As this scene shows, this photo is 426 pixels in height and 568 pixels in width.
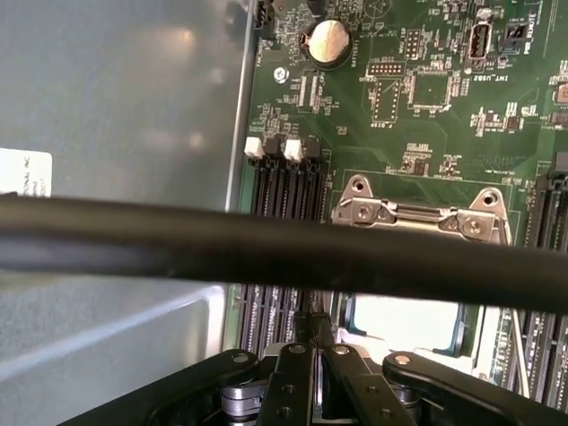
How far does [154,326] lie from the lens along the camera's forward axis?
14.9cm

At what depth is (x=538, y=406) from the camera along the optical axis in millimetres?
80

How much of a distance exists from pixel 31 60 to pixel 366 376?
0.388ft

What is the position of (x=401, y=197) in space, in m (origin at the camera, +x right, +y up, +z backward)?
(0.054, 0.007, -0.162)

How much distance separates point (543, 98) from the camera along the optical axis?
0.467ft

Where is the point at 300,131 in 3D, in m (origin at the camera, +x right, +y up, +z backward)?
(0.008, 0.041, -0.178)

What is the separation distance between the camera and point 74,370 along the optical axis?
0.372 ft

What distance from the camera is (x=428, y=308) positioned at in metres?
0.151

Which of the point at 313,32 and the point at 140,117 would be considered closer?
the point at 140,117

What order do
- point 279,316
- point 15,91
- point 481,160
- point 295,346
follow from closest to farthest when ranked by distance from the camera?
point 15,91 < point 295,346 < point 481,160 < point 279,316

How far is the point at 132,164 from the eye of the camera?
0.401ft

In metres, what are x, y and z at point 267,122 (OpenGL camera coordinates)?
(-0.008, 0.047, -0.184)

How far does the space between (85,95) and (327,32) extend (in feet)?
0.373

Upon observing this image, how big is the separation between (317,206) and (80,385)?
0.387 feet

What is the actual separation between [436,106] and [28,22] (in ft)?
0.484

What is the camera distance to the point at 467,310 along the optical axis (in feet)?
0.488

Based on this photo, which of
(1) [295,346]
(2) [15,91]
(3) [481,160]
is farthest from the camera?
(3) [481,160]

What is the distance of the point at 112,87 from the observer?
0.362 ft

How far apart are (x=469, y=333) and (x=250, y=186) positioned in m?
0.121

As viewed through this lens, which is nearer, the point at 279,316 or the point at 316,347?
the point at 316,347

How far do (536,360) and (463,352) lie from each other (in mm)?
28

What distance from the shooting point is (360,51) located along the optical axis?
0.551 ft

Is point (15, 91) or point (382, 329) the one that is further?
point (382, 329)
